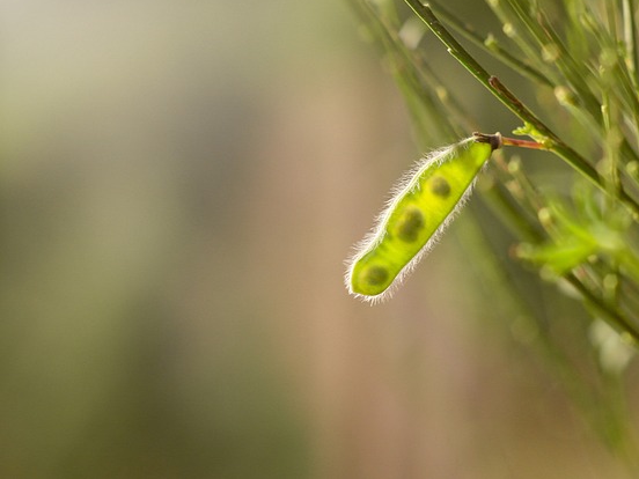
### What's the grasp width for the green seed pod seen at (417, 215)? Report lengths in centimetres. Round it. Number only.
1

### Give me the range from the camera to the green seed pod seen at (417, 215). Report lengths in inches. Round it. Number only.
6

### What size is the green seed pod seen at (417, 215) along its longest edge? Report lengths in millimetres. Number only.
30

